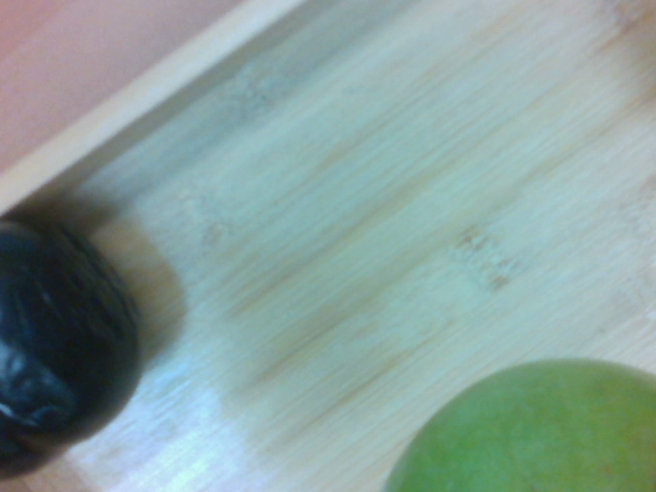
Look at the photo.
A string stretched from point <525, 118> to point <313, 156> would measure 0.063 m.
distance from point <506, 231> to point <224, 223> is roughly 0.083 m
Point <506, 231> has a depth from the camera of 0.243 m.
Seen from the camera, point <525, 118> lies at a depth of 0.241 m.
